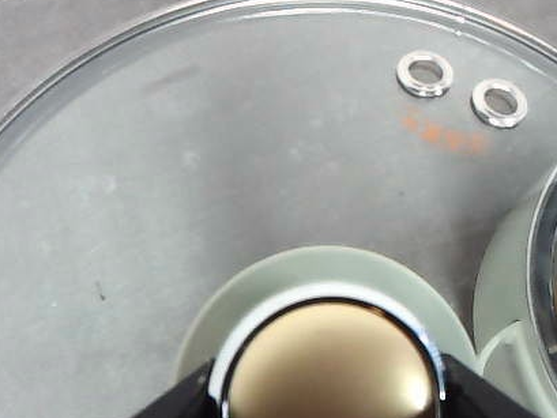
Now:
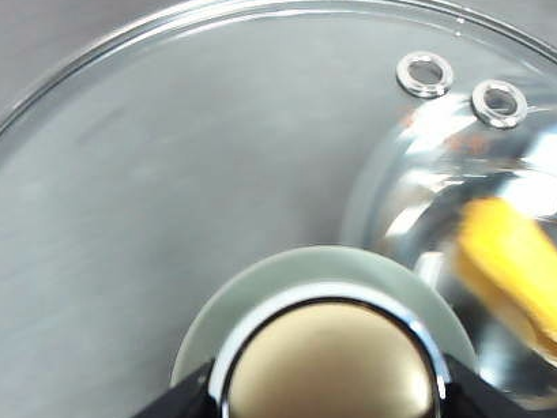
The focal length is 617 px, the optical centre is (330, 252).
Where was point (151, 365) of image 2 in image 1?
hidden
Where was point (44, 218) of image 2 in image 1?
[201, 187]
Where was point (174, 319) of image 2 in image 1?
hidden
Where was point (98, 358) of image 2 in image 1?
hidden
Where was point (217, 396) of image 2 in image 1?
on the gripper
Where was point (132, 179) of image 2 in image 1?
[286, 158]
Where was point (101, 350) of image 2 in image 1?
hidden
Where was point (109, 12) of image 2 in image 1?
out of view
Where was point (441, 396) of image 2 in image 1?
on the gripper
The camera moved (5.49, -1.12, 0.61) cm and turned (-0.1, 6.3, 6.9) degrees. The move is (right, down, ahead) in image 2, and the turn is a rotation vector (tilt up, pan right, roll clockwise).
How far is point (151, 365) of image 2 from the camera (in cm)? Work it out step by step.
In image 1: hidden, so can't triangulate
Estimated depth ≈ 43.5 cm
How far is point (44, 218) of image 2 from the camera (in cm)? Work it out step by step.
In image 1: (201, 187)
Lens distortion: small
With the camera's turn undone = (201, 187) rotated by (0.1, -6.3, -6.9) degrees = (121, 205)
Disparity in x = 121 − 44 = 77 px
Pixels from centre = 121 − 330 = -209 px
Depth = (focal length × move right − pixels from centre × move ahead) / disparity = (617 × 5.49 − (-209) × 0.61) / 77 = (3387.33 − (-127.49)) / 77 = 3514.82 / 77 = 45.6 cm
